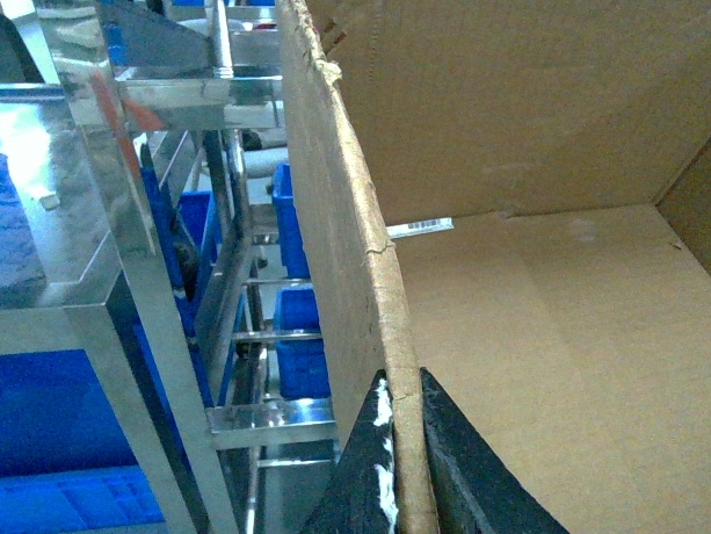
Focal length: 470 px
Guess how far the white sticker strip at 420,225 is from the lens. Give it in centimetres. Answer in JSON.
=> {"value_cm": 35.7}
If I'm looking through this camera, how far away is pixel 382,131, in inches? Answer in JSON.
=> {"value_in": 11.0}
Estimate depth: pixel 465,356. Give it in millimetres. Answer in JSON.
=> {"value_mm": 293}
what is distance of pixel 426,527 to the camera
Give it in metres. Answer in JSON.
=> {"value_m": 0.072}
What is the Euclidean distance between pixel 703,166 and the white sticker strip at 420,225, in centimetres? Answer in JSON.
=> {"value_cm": 21.3}
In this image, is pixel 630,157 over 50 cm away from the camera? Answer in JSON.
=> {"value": false}
